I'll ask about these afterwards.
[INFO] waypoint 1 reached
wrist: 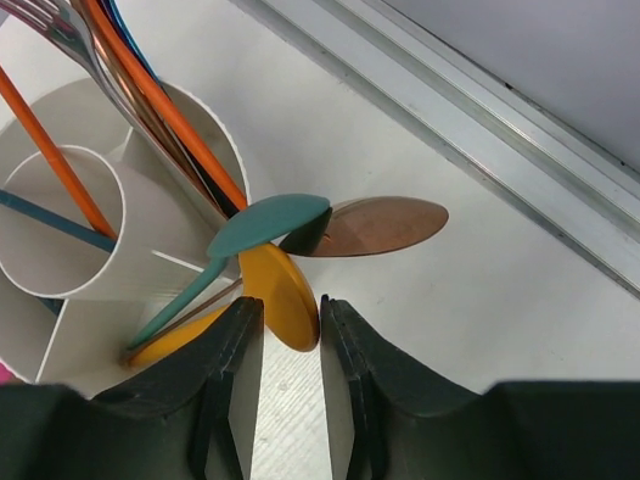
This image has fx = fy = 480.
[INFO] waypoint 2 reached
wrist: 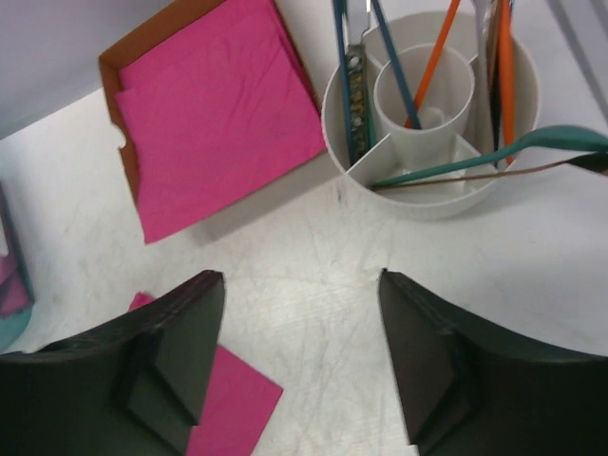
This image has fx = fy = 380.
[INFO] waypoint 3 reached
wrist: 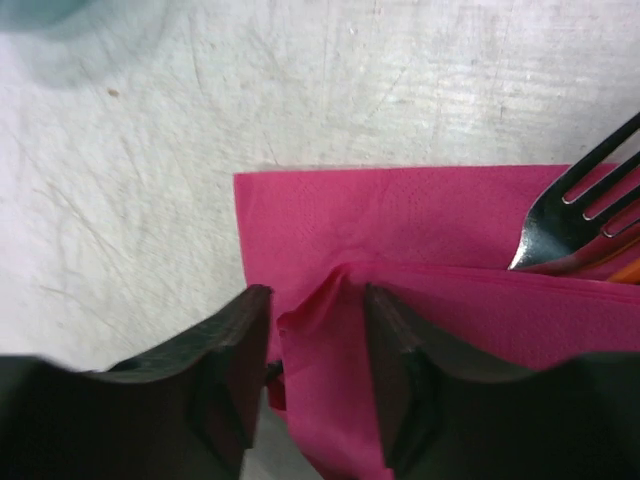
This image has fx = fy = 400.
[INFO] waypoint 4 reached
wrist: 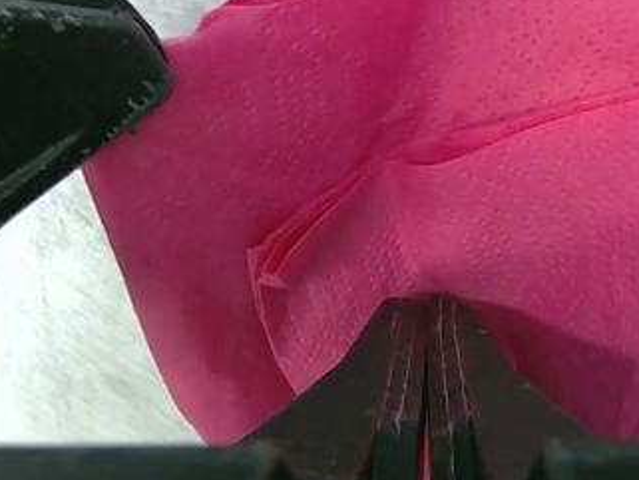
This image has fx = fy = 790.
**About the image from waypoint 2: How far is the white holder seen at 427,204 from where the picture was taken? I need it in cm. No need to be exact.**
The white holder seen at 427,204 is at a depth of 26 centimetres.

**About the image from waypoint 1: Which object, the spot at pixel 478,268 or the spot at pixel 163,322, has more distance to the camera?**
Given the spot at pixel 478,268 and the spot at pixel 163,322, the farther one from the lens is the spot at pixel 478,268.

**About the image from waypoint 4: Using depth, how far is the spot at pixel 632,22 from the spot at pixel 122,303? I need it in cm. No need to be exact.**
A string stretched from the spot at pixel 632,22 to the spot at pixel 122,303 would measure 16 centimetres.

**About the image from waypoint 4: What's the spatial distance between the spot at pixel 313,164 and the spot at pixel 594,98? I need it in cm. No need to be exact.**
Taking depth into account, the spot at pixel 313,164 and the spot at pixel 594,98 are 5 centimetres apart.

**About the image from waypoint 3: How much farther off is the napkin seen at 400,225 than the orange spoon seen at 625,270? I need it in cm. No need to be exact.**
The range offset of the napkin seen at 400,225 beyond the orange spoon seen at 625,270 is 4 centimetres.

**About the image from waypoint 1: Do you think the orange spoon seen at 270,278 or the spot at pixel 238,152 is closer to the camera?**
Between the orange spoon seen at 270,278 and the spot at pixel 238,152, the one more in the foreground is the orange spoon seen at 270,278.

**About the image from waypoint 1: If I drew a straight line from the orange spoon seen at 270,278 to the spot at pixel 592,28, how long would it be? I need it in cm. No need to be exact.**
The distance of the orange spoon seen at 270,278 from the spot at pixel 592,28 is about 20 centimetres.

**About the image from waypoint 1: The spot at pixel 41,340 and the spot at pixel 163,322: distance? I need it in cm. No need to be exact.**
The estimated distance from the spot at pixel 163,322 to the spot at pixel 41,340 is 6 centimetres.

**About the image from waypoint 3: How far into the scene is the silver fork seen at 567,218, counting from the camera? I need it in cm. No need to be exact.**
The estimated depth of the silver fork seen at 567,218 from the camera is 11 centimetres.

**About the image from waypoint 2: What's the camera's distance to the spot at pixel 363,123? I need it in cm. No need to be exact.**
The scene depth at the spot at pixel 363,123 is 30 centimetres.

